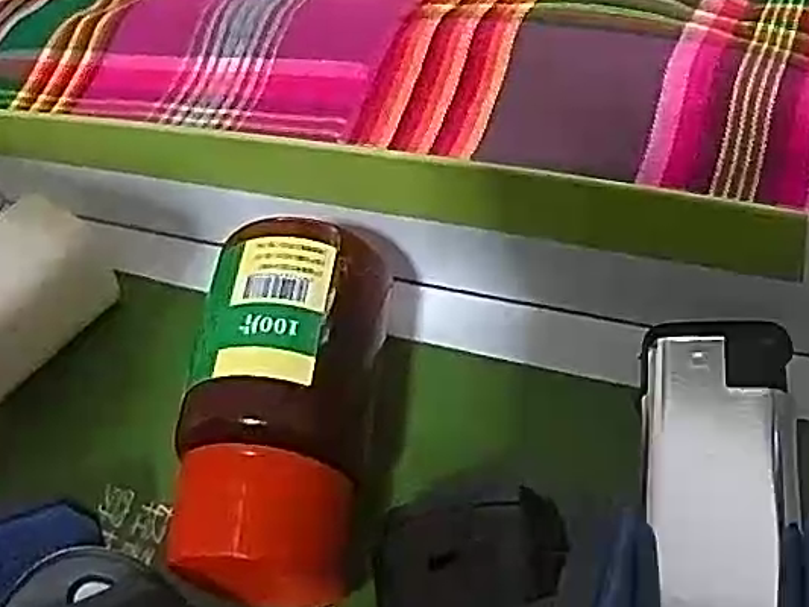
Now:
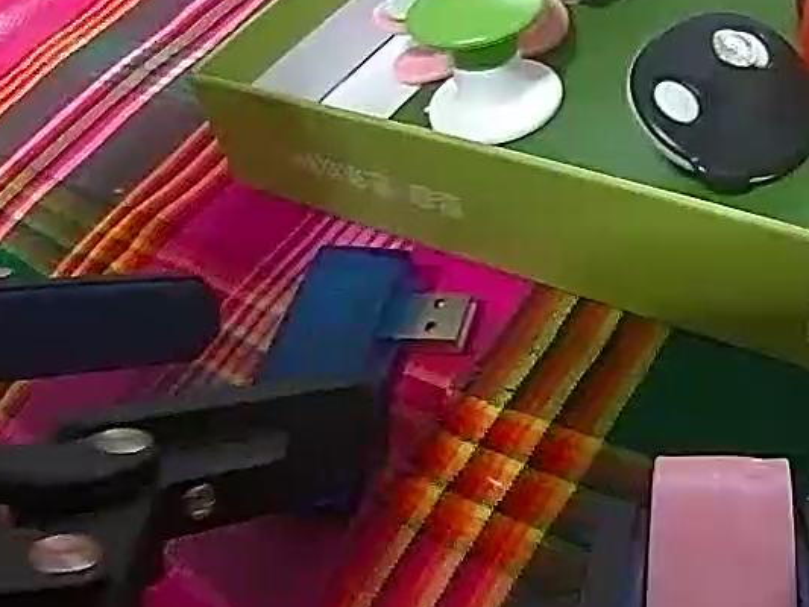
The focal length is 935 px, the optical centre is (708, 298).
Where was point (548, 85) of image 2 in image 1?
out of view
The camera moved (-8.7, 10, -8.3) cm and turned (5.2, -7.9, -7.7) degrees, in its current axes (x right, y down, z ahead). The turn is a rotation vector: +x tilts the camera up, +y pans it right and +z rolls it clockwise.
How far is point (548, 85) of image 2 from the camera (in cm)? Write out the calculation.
Match in image 1: out of view, so can't triangulate
Depth by eye ≈ 22.1 cm
